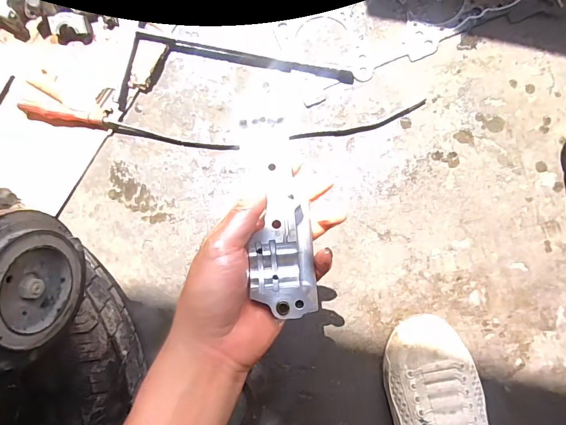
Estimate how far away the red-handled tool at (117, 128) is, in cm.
48.5
